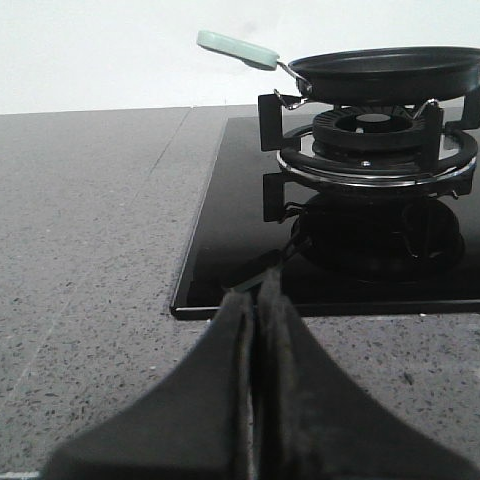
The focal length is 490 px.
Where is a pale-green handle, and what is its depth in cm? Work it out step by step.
Position in the image: (259, 57)
Endpoints: (198, 37), (276, 63)
Apparent span = sqrt((276 - 198)^2 + (63 - 37)^2) = 82 px
Actual span ≈ 6.1 cm
Depth = focal length * actual span / apparent span = 490 * 6.1 / 82 = 36.5 cm
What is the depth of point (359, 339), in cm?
22.8
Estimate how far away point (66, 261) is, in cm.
31.1
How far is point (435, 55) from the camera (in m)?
0.462
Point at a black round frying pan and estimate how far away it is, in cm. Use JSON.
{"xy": [417, 80], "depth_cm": 34.5}
